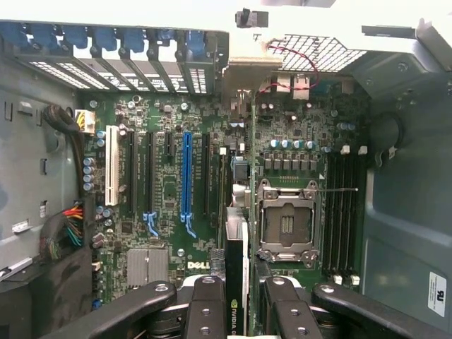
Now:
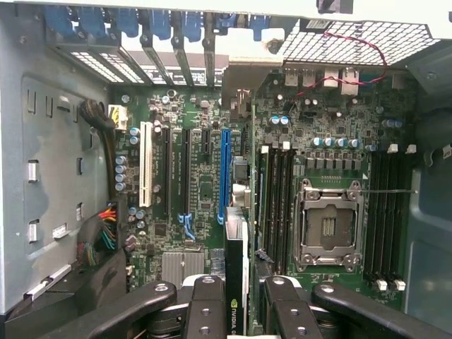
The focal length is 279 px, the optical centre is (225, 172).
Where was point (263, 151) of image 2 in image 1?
[221, 152]
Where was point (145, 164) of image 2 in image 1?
[110, 165]
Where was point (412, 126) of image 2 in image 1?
[365, 129]
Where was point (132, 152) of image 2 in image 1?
[99, 154]
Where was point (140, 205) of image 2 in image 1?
[106, 203]
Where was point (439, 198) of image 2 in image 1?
[387, 196]
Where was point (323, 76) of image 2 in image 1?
[276, 82]
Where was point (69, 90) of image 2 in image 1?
[31, 96]
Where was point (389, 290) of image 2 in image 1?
[345, 285]
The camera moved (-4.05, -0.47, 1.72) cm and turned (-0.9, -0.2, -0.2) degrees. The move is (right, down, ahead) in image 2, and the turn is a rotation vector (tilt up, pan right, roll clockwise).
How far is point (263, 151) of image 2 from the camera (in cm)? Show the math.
Match in image 1: (221, 152)
Lens distortion: small
With the camera's turn undone = (221, 152) rotated by (0.9, 0.2, 0.2) degrees = (222, 148)
Shift in x = 222 − 263 = -41 px
Pixels from centre = 222 − 225 = -3 px
Depth = (focal length × move right − pixels from centre × move ahead) / shift = (279 × (-4.05) − (-3) × 1.72) / (-41) = (-1129.95 − (-5.16)) / (-41) = -1124.79 / (-41) = 27.4 cm
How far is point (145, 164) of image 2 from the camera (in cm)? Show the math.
Match in image 1: (110, 165)
Lens distortion: small
With the camera's turn undone = (110, 165) rotated by (0.9, 0.2, 0.2) degrees = (111, 160)
Shift in x = 111 − 145 = -34 px
Pixels from centre = 111 − 225 = -114 px
Depth = (focal length × move right − pixels from centre × move ahead) / shift = (279 × (-4.05) − (-114) × 1.72) / (-34) = (-1129.95 − (-196.08)) / (-34) = -933.87 / (-34) = 27.5 cm
